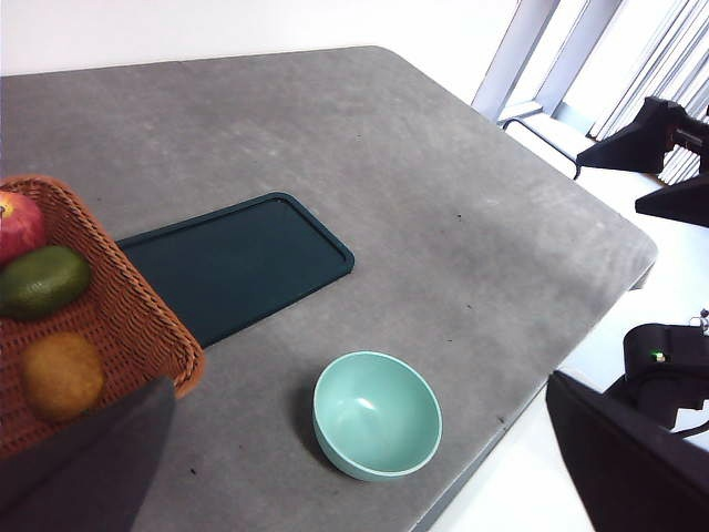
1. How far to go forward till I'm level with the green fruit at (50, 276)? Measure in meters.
0.297 metres.
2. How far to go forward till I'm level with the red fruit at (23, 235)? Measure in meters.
0.320 metres.
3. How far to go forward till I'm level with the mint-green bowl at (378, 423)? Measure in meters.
0.298 metres.
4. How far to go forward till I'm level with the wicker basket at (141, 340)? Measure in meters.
0.291 metres.
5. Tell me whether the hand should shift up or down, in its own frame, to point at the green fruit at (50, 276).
Down.
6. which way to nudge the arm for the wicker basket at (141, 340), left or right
Left.
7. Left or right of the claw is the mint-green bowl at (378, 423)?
Right.
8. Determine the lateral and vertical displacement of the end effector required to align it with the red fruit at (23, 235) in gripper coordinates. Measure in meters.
0.299 metres left; 0.059 metres down.
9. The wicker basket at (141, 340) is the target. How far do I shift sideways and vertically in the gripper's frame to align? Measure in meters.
0.197 metres left; 0.147 metres down.
